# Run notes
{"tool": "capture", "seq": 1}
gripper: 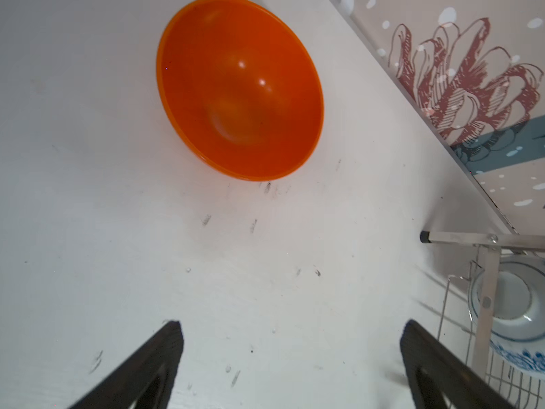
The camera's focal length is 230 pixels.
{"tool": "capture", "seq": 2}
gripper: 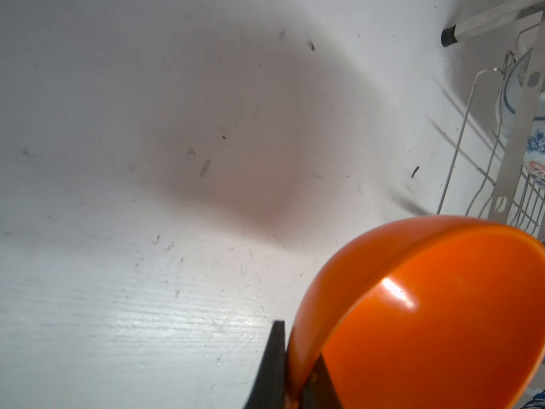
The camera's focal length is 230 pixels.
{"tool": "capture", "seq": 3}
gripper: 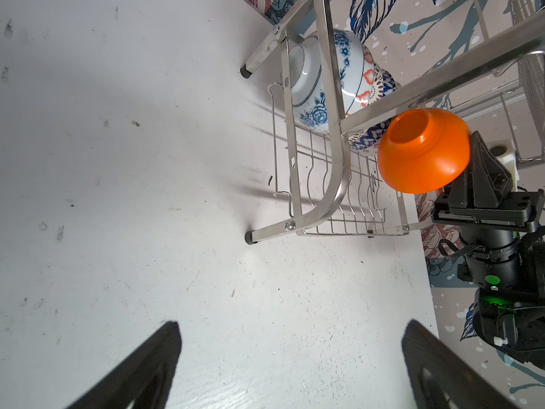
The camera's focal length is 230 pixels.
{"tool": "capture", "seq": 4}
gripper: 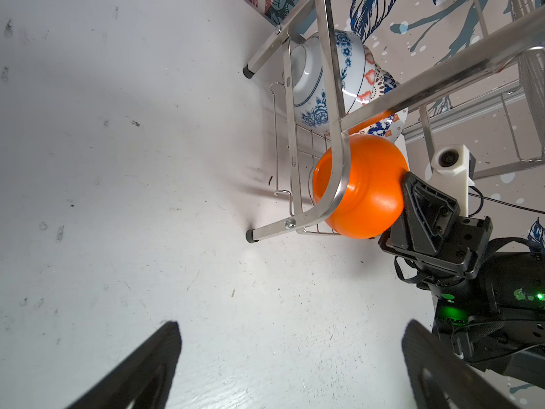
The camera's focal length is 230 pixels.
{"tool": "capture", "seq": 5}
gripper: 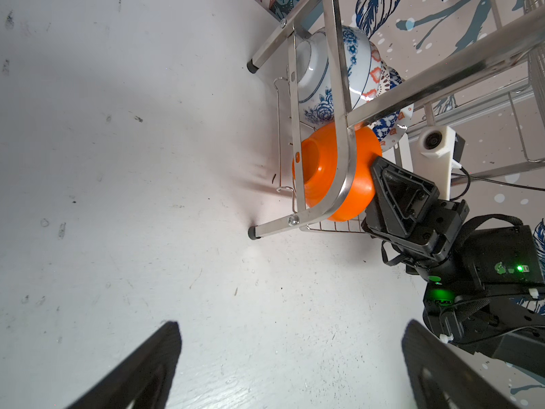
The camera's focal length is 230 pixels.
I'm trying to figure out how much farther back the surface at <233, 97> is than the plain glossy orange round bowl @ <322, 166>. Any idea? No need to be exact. Roughly 9cm.
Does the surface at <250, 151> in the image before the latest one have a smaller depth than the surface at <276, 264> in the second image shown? Nope.
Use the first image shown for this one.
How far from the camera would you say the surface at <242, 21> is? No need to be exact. Roughly 16cm.
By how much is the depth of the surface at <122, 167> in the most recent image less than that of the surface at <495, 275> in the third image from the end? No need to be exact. 6cm.
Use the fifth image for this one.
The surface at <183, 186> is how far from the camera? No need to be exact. Roughly 25cm.
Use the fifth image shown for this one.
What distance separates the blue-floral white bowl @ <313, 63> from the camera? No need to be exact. Roughly 25cm.
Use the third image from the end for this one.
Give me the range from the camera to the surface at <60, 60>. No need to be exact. Roughly 21cm.
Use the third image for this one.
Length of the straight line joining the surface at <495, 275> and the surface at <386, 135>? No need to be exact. Roughly 23cm.
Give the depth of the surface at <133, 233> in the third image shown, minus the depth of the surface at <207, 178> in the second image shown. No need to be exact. 8cm.
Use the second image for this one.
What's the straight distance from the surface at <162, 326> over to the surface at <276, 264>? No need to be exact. Roughly 8cm.
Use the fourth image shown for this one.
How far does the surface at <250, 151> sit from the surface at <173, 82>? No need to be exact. Roughly 12cm.
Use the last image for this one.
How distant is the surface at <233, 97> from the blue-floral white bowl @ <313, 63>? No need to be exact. Roughly 12cm.
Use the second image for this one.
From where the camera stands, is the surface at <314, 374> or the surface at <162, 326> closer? The surface at <314, 374>.
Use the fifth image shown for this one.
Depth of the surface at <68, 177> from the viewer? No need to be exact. Roughly 19cm.
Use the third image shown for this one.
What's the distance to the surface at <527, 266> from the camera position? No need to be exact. Roughly 27cm.
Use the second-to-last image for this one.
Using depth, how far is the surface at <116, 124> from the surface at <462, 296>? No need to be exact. Roughly 42cm.
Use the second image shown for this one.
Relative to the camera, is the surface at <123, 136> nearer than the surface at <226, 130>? Yep.
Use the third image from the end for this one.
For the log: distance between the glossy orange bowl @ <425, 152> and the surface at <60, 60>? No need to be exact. Roughly 36cm.
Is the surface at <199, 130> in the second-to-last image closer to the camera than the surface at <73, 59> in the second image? Nope.
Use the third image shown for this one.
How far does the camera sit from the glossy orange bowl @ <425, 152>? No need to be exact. Roughly 24cm.
